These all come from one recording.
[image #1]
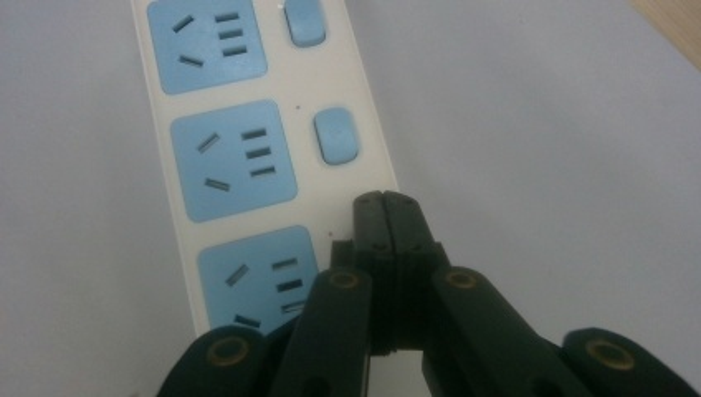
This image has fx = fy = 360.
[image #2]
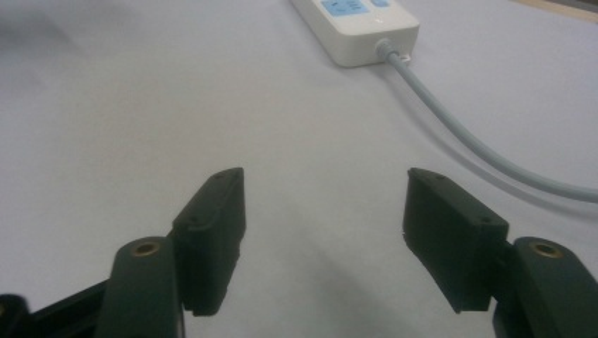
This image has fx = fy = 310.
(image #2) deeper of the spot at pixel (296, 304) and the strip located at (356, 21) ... the strip located at (356, 21)
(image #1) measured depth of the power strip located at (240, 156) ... 0.113m
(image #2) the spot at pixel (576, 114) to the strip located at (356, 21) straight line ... 0.172m
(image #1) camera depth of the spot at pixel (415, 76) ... 0.155m
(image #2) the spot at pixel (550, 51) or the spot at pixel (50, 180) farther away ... the spot at pixel (550, 51)
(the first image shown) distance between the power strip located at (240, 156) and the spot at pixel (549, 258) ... 0.128m
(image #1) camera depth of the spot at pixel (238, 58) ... 0.119m
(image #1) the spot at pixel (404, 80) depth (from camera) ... 0.154m
